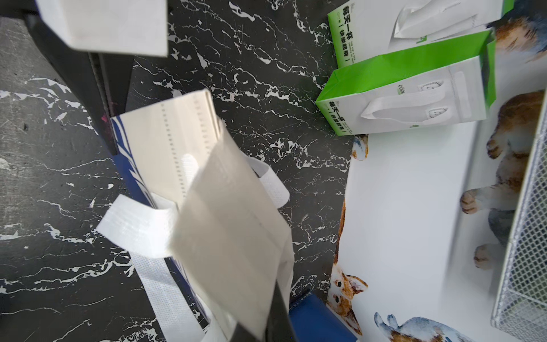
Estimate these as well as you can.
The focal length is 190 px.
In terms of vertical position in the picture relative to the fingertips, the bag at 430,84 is further up.
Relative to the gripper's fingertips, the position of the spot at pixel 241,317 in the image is lower.
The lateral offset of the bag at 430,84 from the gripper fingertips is 24.6cm to the right.
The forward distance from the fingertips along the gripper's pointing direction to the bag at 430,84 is 25.3cm.
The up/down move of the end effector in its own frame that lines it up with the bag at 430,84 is 7.1cm up.
